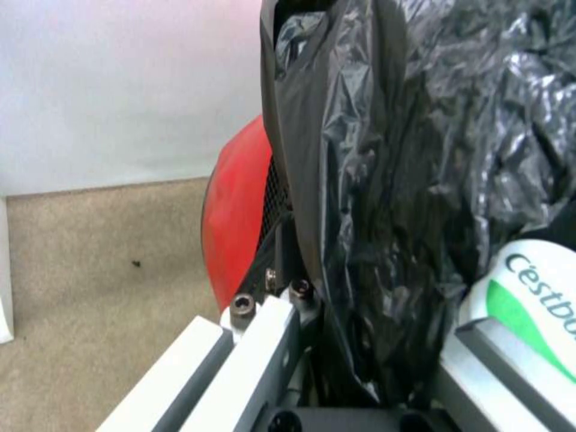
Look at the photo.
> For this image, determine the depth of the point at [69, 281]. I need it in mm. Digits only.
396
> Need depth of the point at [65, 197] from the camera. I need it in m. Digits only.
0.424
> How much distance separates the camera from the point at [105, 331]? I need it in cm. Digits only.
39.5
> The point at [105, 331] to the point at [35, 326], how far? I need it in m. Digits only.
0.077
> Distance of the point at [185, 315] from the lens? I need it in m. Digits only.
0.445
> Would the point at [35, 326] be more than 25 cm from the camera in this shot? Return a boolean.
true
